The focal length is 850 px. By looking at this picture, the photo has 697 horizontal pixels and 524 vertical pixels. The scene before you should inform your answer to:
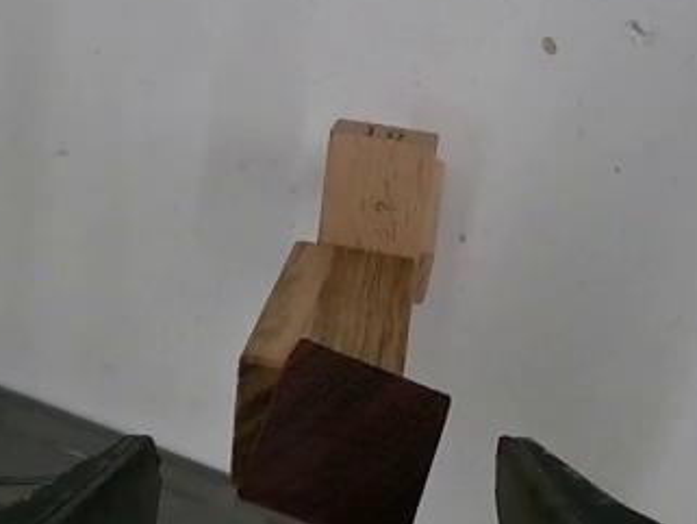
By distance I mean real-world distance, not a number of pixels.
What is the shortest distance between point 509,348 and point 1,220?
19.9 cm

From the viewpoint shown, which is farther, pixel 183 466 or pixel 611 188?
pixel 183 466

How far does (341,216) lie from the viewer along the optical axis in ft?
0.654

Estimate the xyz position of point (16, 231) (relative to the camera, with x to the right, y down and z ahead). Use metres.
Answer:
(-0.127, -0.011, 0.327)

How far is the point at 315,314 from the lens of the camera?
0.167m

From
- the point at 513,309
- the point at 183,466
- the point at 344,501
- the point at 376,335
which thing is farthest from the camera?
the point at 183,466

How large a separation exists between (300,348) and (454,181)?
16.7cm

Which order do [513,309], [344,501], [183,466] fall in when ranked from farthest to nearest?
[183,466] → [513,309] → [344,501]

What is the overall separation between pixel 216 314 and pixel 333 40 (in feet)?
0.367

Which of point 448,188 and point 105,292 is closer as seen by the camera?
point 448,188

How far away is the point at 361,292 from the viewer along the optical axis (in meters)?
0.180

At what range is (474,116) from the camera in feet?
0.952

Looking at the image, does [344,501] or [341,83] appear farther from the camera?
[341,83]

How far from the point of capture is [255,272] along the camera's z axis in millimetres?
322

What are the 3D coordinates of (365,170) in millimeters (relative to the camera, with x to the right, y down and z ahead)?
(4, -20, 195)

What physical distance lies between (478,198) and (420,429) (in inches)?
6.80

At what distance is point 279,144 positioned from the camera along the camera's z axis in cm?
30.2

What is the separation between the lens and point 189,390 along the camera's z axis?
0.345 metres

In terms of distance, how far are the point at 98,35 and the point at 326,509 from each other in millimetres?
213

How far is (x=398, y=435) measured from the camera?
0.454ft

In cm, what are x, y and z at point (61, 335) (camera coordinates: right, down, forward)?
(-11.6, 3.0, 34.3)

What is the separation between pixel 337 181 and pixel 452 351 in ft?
0.473

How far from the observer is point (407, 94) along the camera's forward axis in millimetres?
291
